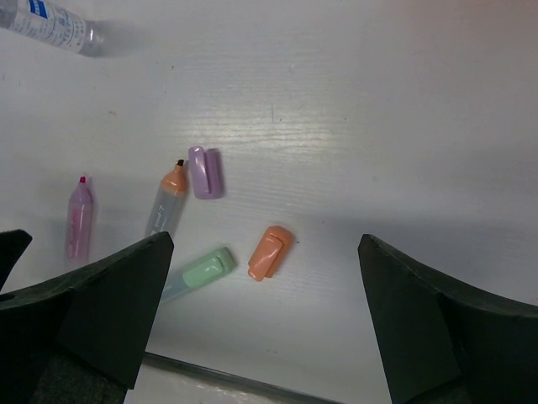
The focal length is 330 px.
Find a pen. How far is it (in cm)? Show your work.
Position in the image: (171, 195)
Endpoints: (156, 195), (182, 204)
Size in the image = √((182 − 156)² + (204 − 195)²) = 28 px
Physical size ≈ 2.4 cm
Distance from the camera = focal length × physical size / size in the image = 330 × 2.4 / 28 = 28.3 cm
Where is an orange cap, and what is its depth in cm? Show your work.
Position in the image: (273, 247)
Endpoints: (255, 280), (284, 228)
Size in the image = √((284 − 255)² + (280 − 228)²) = 60 px
Physical size ≈ 4.9 cm
Distance from the camera = focal length × physical size / size in the image = 330 × 4.9 / 60 = 27.0 cm
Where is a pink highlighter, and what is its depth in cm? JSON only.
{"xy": [81, 201], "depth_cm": 33.1}
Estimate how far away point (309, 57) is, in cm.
25.5
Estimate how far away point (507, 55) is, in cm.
21.9
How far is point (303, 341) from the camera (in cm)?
28.5
